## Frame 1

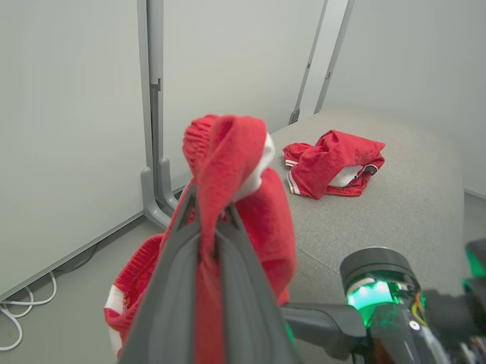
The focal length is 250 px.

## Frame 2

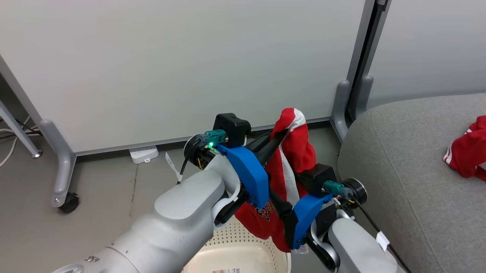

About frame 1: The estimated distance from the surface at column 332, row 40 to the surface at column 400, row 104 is 46.3 cm.
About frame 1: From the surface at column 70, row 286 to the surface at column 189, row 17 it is 81.0 cm.
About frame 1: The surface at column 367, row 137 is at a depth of 84.3 cm.
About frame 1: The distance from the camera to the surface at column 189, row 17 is 63.7 cm.
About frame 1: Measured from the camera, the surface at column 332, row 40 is 129.9 cm away.
